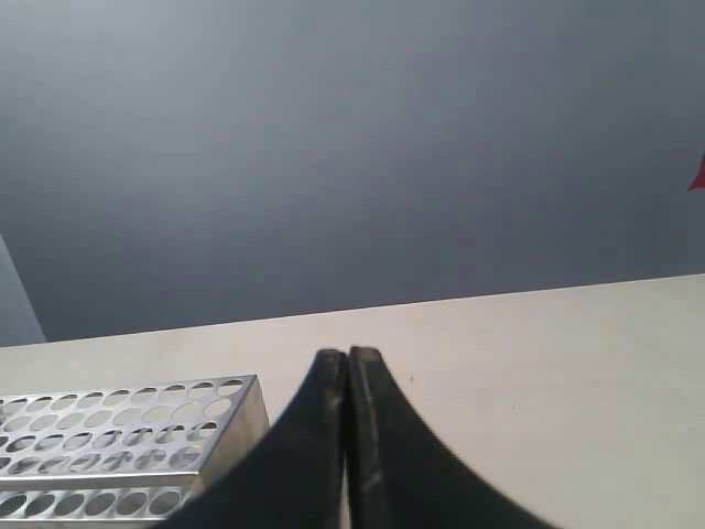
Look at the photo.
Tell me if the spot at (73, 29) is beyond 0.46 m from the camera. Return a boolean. True
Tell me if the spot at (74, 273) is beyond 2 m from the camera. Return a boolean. False
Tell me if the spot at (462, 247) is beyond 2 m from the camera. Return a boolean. False
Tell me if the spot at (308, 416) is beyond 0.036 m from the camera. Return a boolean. True
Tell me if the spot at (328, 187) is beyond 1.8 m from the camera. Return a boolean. False
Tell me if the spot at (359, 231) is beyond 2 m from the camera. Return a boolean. False
